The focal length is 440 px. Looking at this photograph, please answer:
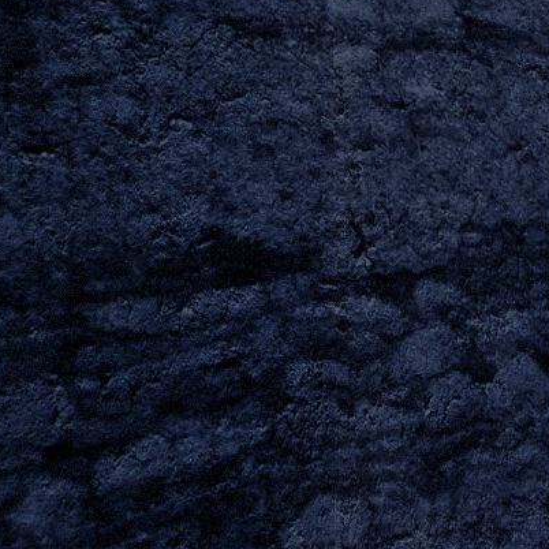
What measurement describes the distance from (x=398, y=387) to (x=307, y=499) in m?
0.46

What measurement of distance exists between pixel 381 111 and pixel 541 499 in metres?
1.55

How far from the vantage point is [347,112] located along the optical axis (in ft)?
5.27

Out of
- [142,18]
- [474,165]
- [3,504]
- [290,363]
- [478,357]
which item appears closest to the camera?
[3,504]

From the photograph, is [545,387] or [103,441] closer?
[103,441]

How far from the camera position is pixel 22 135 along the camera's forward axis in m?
1.27

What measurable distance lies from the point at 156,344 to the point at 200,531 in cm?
53

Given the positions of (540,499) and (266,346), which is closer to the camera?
(266,346)

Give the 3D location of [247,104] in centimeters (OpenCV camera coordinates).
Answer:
(-9, -57, 150)

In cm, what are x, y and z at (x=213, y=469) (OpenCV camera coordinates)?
(-17, 55, 123)

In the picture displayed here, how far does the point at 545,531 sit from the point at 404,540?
1.94 feet

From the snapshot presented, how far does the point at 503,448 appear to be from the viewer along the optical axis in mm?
1516

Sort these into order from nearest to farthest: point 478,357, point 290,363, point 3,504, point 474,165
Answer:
point 3,504
point 290,363
point 478,357
point 474,165

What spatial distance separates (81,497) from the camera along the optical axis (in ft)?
3.70

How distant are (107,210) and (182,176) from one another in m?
0.25

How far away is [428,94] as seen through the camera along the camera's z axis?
1.74m

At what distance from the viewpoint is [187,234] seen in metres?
1.35

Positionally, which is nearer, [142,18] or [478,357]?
[142,18]

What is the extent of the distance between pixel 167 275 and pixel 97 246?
0.67 feet

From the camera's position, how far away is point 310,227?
147 cm

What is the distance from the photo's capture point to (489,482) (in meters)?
1.47

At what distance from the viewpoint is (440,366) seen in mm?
1508

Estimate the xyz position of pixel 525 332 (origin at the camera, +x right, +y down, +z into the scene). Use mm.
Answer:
(981, 229, 1648)
